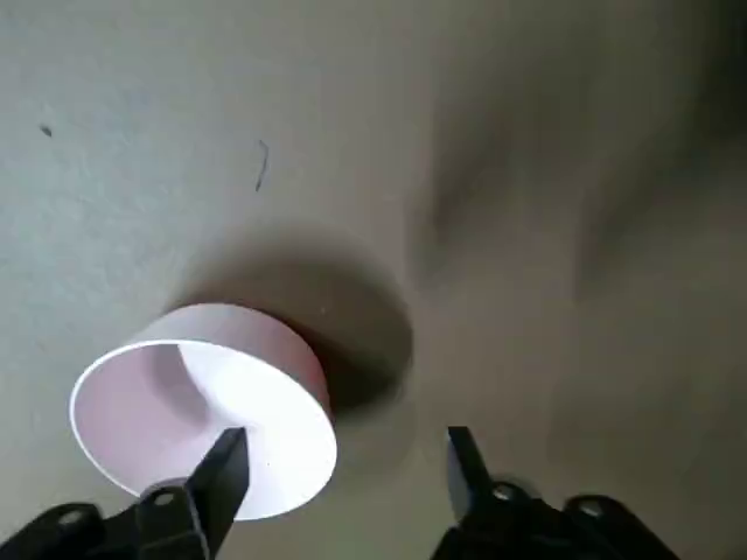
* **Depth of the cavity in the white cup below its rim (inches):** 1.7
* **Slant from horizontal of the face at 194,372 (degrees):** 3
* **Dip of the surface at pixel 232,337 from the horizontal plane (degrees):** 77
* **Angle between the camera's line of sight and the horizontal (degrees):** 59
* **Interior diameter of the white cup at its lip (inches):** 4.5
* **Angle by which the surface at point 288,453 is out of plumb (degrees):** 19
